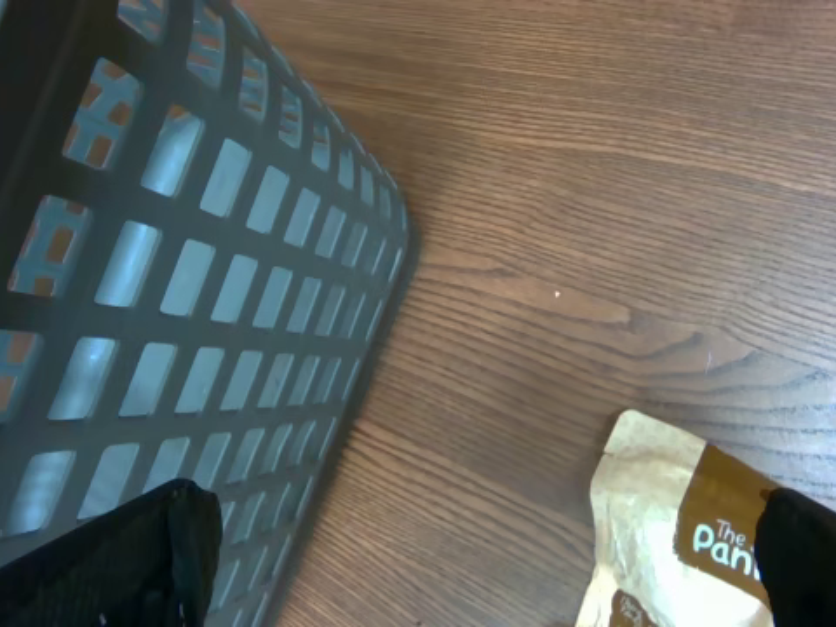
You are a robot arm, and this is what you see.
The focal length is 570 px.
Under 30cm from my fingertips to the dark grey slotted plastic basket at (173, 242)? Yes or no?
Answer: Yes
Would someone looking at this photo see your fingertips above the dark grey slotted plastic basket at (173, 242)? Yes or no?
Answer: No
